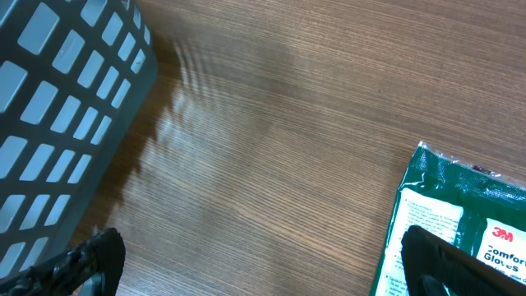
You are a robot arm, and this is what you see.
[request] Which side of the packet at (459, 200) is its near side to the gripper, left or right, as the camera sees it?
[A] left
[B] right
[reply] [A] left
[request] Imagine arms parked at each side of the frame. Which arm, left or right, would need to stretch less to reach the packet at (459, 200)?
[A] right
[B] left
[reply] [A] right
